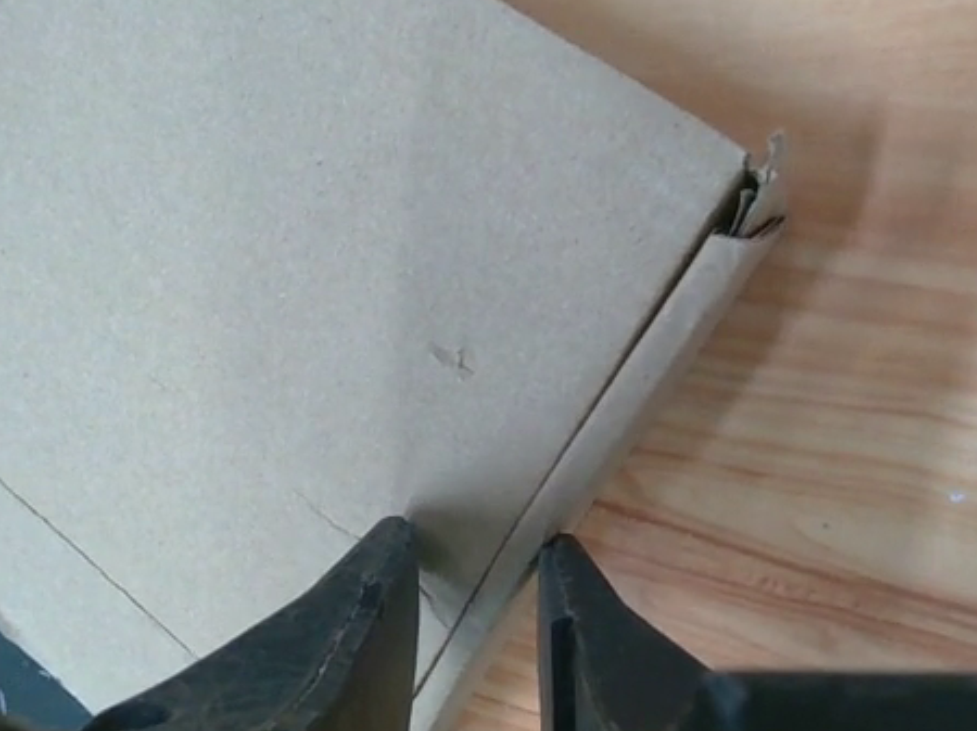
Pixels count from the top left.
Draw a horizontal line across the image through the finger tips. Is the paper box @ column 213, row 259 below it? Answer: No.
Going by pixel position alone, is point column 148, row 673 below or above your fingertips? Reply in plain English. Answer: Point column 148, row 673 appears below the fingertips in the picture.
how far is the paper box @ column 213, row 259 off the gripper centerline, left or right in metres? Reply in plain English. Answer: Measured left/right from the fingertips, the paper box sits 0.042 m left.
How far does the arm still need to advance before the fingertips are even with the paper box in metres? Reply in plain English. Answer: To be level with the paper box, the gripper must still advance 0.034 m.
